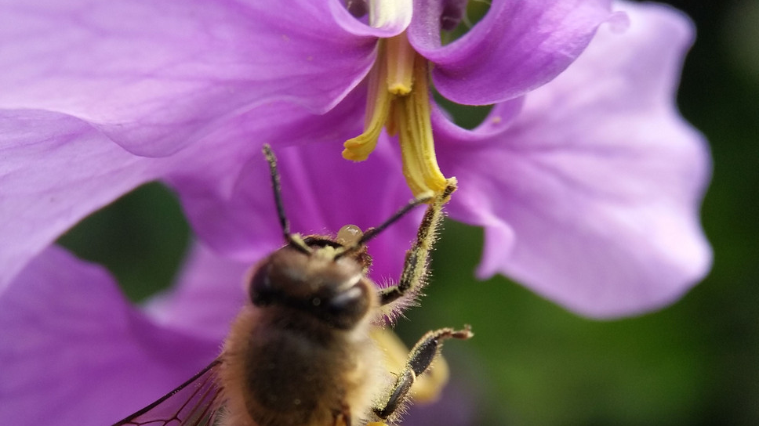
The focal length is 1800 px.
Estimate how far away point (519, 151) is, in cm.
5.6
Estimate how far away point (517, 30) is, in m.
0.05
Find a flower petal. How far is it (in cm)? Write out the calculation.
Pixel: (593, 175)
Edges: (555, 300), (645, 6)
Span in pixels = √((645 − 555)² + (300 − 6)²) = 307 px
Real span ≈ 1.0 cm
Distance = focal length × real span ÷ span in pixels = 1800 × 1.0 ÷ 307 = 5.9 cm
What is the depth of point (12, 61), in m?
0.04
